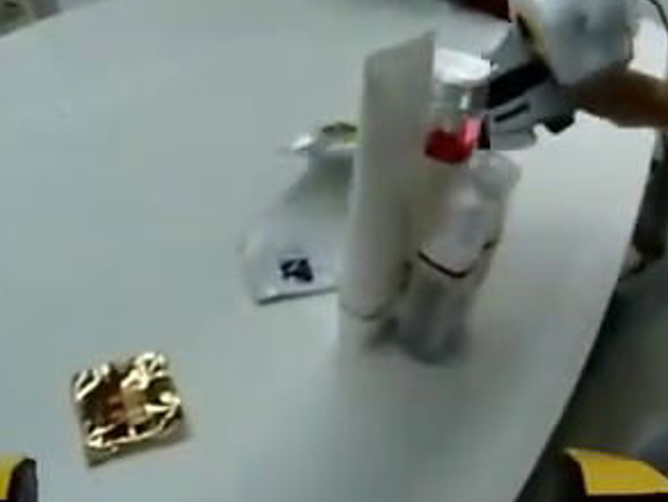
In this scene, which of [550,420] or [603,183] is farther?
[603,183]

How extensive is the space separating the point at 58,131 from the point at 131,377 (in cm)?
36.1

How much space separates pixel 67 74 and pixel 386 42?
499 mm

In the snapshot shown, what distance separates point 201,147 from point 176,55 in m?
0.284

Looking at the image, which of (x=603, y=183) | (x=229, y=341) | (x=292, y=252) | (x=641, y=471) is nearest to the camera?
(x=641, y=471)

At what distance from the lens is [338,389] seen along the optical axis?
27.8 cm

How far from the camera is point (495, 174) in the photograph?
9.28 inches

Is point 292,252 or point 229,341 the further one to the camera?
point 292,252

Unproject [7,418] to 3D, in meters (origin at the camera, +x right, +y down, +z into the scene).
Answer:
(-0.198, 0.104, 0.235)

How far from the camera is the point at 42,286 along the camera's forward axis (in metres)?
0.315

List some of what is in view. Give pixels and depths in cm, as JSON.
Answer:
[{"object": "tall tube", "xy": [386, 185], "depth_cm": 21.6}, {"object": "red-collared bottle", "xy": [454, 110], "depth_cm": 23.5}, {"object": "small sachet", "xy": [295, 263], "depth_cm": 34.7}, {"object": "smaller bottle", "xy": [457, 256], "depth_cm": 23.4}]

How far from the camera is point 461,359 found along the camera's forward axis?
29.8 cm

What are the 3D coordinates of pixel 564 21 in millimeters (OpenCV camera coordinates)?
(136, -130, 234)

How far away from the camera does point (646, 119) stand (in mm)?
295

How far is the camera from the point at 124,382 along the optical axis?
0.871 ft

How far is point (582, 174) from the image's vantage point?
0.476 metres

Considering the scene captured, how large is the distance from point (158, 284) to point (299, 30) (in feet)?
1.886

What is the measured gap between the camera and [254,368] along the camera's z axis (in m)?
0.284
